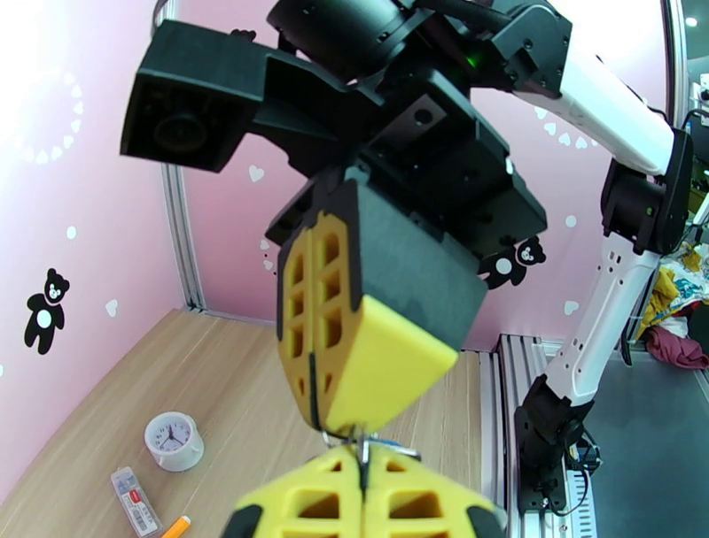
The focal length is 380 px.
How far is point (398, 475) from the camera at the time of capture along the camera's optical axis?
0.240ft

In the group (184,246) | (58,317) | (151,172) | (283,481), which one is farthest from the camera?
(184,246)

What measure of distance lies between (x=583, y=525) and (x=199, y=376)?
0.670 metres

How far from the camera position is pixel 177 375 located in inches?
23.96

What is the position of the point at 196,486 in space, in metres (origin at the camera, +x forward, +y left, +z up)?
(0.406, 0.230, -0.287)

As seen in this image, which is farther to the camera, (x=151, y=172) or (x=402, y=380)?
(x=151, y=172)

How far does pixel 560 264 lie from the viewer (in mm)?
640

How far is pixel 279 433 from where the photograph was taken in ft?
1.671

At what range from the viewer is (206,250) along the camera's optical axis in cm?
82.2

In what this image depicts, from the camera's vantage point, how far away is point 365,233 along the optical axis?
0.316 feet

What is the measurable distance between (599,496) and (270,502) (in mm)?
535

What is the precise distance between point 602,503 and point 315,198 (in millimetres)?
541

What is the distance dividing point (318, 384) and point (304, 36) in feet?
0.488

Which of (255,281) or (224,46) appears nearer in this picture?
(224,46)

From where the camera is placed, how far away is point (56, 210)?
0.453m

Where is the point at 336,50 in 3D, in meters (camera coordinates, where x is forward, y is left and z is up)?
(0.145, 0.012, 0.103)

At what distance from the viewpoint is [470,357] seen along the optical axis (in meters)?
0.667
